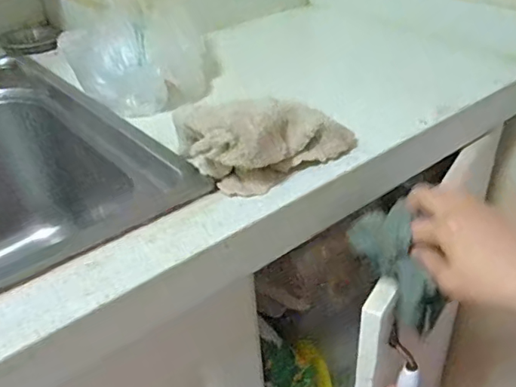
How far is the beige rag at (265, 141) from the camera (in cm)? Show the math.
Edges: (180, 153), (356, 138)
Physical size ≈ 14.0 cm
Apparent size = √((356 − 180)² + (153 − 138)²) = 177 px
Focal length ≈ 520 px
Depth = focal length × physical size ÷ apparent size = 520 × 14.0 ÷ 177 = 41.1 cm
